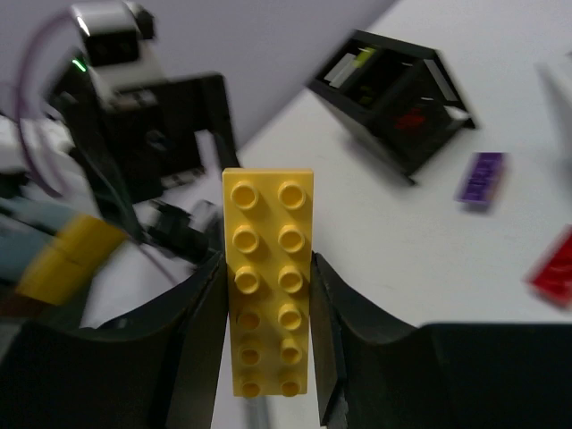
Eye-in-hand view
the long yellow lego at column 268, row 277 depth from viewpoint (cm) ... 13.3
pixel column 79, row 110 depth from viewpoint (cm) ... 26.7
pixel column 502, row 34 depth from viewpoint (cm) ... 48.7
pixel column 352, row 258 depth from viewpoint (cm) ... 47.5
pixel column 196, row 32 depth from viewpoint (cm) ... 73.5
pixel column 420, row 297 depth from viewpoint (cm) ... 38.3
nearer to lens (pixel column 137, row 330 / pixel column 479, row 54) ... pixel column 137, row 330
